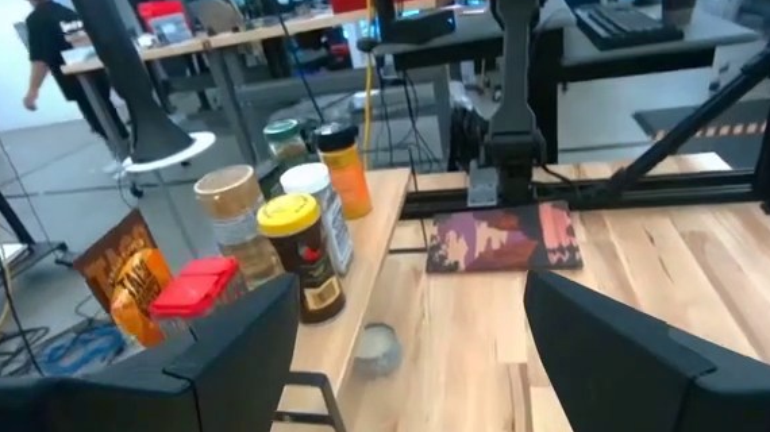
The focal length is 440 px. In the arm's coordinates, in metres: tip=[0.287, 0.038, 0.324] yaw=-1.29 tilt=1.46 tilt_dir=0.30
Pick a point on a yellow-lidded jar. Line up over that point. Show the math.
Yellow-lidded jar: pixel (289, 215)
Spot straight below the gripper: below the image
Error right in the image ≈ -0.094 m
Error up in the image ≈ 0.209 m
Image right, in the arm's axes = (cos(yaw), sin(yaw)) = (cos(-1.29), sin(-1.29)) = (0.277, -0.961)
Image up, in the arm's axes = (-sin(yaw), cos(yaw)) = (0.961, 0.277)
Move = error right × image right + error up × image up = -0.094 × (0.277, -0.961) + 0.209 × (0.961, 0.277) = (0.175, 0.148) m
New position = tip + move = (0.287, 0.038) + (0.175, 0.148) = (0.462, 0.186) m
Length of the move = √(0.175² + 0.148²) = 0.229 m
Lined up to begin with (within 0.02 m)? 0.229 ≥ 0.02, so no
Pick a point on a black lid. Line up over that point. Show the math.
Black lid: pixel (335, 135)
Spot straight below the gripper: below the image
Error right in the image ≈ -0.072 m
Error up in the image ≈ 0.382 m
Image right, in the arm's axes = (cos(yaw), sin(yaw)) = (cos(-1.29), sin(-1.29)) = (0.277, -0.961)
Image up, in the arm's axes = (-sin(yaw), cos(yaw)) = (0.961, 0.277)
Move = error right × image right + error up × image up = -0.072 × (0.277, -0.961) + 0.382 × (0.961, 0.277) = (0.347, 0.175) m
New position = tip + move = (0.287, 0.038) + (0.347, 0.175) = (0.634, 0.213) m
Length of the move = √(0.347² + 0.175²) = 0.389 m
Lined up to begin with (within 0.02 m)? 0.389 ≥ 0.02, so no
